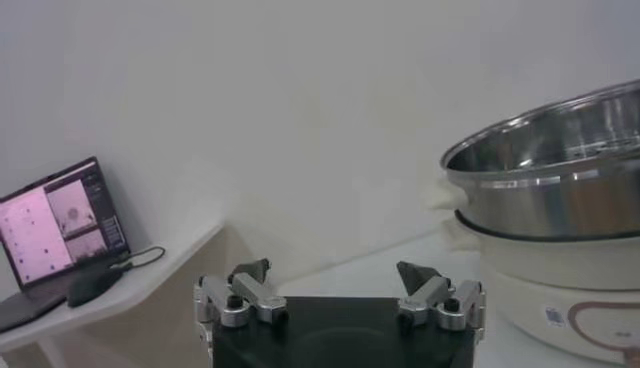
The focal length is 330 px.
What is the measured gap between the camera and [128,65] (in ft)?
2.600

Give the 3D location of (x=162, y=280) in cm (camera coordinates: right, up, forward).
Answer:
(-26.8, -15.5, 55.8)

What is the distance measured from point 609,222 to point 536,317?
15.1 cm

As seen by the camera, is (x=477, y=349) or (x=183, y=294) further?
(x=183, y=294)

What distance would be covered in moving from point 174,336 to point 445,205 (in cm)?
87.3

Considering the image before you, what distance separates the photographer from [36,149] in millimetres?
885

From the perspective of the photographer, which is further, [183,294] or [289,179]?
[183,294]

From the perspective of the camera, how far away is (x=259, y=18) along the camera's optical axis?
0.719 meters

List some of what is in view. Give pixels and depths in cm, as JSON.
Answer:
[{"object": "laptop", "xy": [60, 235], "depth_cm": 87.7}]

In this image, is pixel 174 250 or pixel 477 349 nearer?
pixel 477 349

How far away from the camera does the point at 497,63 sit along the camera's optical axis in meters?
0.659

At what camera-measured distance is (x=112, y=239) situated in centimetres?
84.2

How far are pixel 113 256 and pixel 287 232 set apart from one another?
0.460 m

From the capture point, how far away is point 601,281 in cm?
30.2

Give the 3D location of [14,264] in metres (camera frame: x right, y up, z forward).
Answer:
(-0.862, -0.211, 0.923)

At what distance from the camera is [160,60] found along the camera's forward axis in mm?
776

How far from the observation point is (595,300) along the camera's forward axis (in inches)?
12.37

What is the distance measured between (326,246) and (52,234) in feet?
2.442
